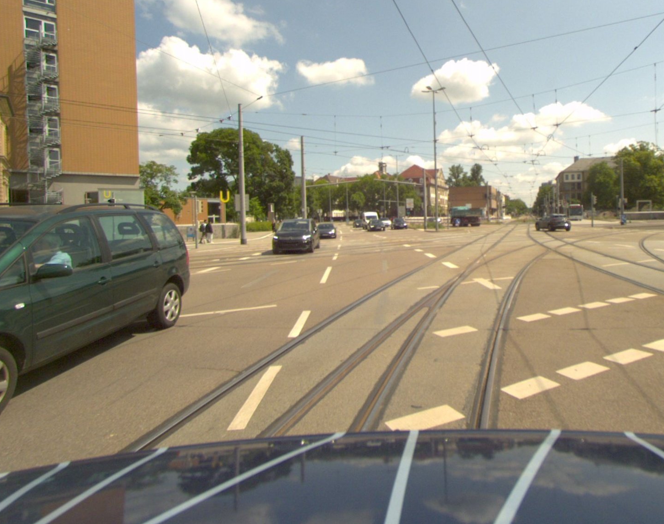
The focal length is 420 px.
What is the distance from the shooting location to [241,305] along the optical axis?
28.4 feet

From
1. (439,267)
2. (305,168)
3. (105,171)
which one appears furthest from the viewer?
(105,171)

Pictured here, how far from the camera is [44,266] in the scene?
5.08 m

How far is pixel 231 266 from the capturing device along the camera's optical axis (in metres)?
16.5

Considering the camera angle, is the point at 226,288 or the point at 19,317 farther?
the point at 226,288

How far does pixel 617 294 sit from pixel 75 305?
355 inches

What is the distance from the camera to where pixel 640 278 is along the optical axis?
9.52m

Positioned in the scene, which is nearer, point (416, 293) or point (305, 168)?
point (416, 293)

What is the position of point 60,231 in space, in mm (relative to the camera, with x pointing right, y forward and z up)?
(-2709, 4977, 354)

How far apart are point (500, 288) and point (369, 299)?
325cm

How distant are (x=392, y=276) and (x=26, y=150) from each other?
55.2 meters

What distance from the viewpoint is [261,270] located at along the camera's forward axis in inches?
573

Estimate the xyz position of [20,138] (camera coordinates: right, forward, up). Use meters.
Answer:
(-32.97, 52.58, 13.89)

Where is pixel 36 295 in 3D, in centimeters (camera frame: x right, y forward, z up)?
(-248, 429, -25)

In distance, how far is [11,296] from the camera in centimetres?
425

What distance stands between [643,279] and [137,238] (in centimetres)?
1087

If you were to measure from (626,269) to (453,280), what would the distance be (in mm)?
5448

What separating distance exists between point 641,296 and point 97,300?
9.15m

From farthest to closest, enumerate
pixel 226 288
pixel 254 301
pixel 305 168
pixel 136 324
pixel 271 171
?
pixel 271 171 > pixel 305 168 > pixel 226 288 > pixel 254 301 > pixel 136 324

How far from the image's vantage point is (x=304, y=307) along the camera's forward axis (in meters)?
8.29

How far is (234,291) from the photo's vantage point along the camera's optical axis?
1027 cm

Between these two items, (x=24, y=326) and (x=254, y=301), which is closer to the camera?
(x=24, y=326)

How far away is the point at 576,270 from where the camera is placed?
11.7 metres
